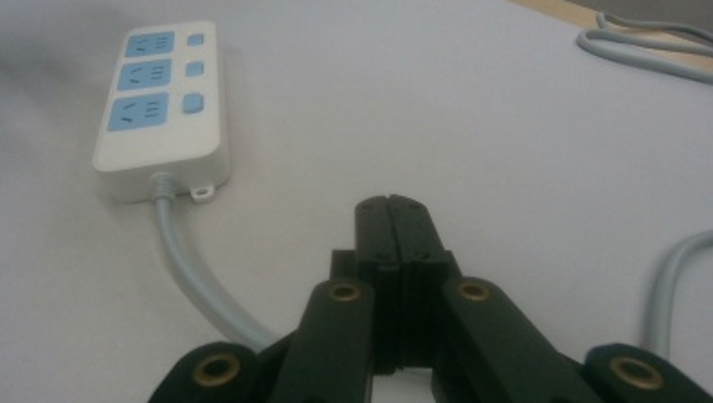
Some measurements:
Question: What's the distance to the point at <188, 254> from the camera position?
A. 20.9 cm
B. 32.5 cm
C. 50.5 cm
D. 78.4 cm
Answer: A

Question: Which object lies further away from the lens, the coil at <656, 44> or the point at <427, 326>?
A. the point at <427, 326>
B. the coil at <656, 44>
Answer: B

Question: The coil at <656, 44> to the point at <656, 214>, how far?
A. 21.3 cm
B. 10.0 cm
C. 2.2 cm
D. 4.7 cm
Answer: A

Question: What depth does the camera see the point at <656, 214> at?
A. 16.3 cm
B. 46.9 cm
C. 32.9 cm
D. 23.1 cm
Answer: D

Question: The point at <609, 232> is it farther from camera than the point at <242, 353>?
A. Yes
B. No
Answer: A

